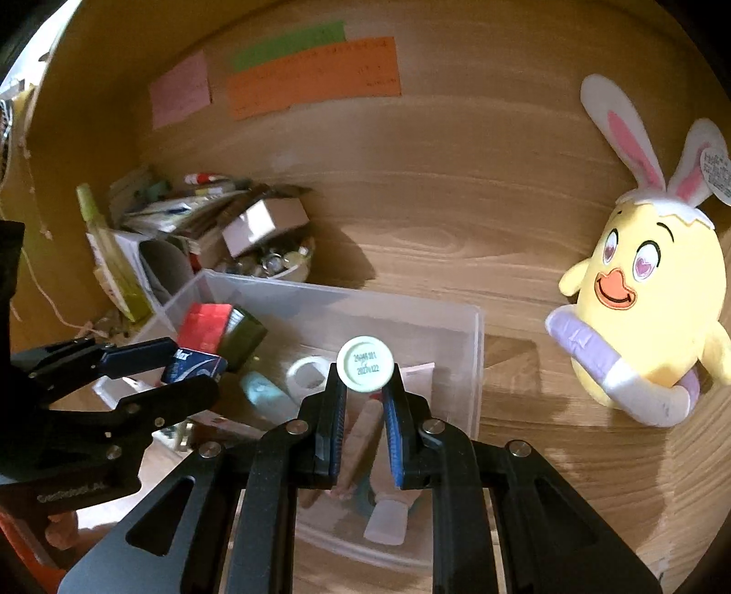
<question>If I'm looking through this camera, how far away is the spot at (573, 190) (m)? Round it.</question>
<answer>around 0.20 meters</answer>
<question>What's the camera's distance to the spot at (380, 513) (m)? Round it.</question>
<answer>around 0.12 meters</answer>
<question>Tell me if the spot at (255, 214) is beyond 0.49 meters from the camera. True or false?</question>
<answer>false</answer>
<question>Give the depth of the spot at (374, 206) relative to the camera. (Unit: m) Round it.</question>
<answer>around 0.29 meters</answer>
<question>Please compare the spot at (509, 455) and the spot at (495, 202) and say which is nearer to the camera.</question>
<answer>the spot at (509, 455)</answer>
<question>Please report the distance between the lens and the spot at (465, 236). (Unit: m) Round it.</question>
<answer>around 0.27 meters</answer>
